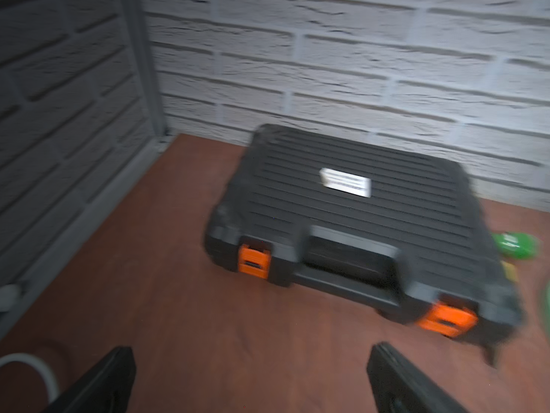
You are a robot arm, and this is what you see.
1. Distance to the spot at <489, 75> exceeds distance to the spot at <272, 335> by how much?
approx. 11.6 cm
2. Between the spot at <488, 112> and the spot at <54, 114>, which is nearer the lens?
the spot at <54, 114>
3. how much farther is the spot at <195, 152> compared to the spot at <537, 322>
approx. 15.7 cm
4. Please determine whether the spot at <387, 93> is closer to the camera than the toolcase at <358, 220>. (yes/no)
no
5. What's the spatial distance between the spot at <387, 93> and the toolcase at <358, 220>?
approx. 26.6 cm
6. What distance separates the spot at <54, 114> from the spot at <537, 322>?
approx. 71.3 cm
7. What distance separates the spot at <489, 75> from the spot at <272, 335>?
approx. 49.4 cm
